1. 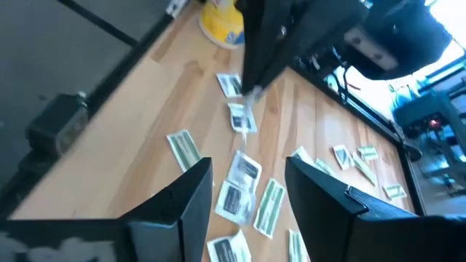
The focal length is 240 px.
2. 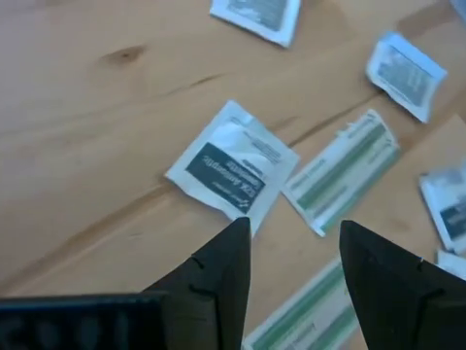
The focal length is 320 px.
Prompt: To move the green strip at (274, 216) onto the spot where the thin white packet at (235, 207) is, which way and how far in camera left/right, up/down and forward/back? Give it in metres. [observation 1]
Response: Left by 0.059 m, up by 0.025 m, back by 0.027 m

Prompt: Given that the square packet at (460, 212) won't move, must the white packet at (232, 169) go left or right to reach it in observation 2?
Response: Right

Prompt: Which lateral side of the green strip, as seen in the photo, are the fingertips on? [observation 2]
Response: Left

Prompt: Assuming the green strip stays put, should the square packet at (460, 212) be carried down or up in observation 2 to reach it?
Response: Up

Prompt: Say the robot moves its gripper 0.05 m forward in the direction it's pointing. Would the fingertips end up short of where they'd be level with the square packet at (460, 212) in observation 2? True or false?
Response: True

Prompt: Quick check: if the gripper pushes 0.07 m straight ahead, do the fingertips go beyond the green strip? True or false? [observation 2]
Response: False

